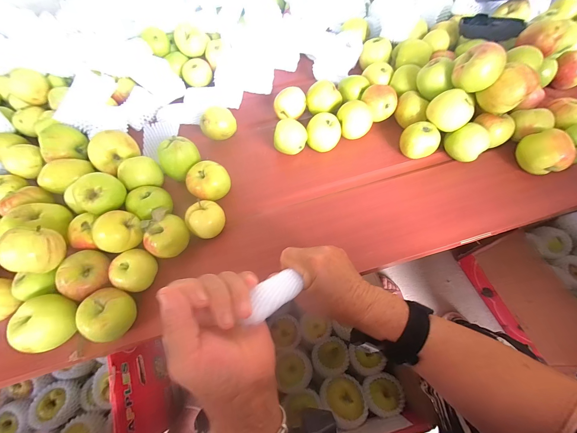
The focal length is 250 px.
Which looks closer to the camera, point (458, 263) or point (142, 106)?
point (142, 106)

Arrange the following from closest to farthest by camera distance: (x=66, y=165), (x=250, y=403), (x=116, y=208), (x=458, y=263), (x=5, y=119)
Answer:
(x=250, y=403), (x=116, y=208), (x=66, y=165), (x=5, y=119), (x=458, y=263)

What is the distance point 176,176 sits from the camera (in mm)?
417

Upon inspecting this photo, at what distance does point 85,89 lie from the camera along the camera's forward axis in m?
0.484

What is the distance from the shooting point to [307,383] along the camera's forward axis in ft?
1.680

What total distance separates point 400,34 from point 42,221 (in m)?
0.721

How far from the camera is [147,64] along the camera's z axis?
511 mm

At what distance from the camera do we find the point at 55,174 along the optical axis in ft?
1.345

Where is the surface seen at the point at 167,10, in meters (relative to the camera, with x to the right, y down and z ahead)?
(-0.280, -0.474, 0.578)

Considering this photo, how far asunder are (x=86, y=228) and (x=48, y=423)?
0.458 metres

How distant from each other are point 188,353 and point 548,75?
728mm

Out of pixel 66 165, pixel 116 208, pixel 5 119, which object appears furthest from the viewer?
pixel 5 119

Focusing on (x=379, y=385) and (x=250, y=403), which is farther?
(x=379, y=385)

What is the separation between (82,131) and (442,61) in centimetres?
65.5

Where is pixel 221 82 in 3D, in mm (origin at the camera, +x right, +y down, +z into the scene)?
(-146, -290, 545)

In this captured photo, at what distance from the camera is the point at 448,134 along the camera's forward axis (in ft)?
1.417

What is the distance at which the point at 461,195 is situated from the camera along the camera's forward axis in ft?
1.586

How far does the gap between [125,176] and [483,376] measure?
507 mm

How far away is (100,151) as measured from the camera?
0.416 metres

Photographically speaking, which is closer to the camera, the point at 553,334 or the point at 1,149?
the point at 1,149

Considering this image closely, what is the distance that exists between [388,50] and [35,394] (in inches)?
40.99

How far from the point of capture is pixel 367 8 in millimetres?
608

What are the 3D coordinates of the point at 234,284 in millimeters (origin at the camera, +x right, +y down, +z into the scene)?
(-46, 58, 212)
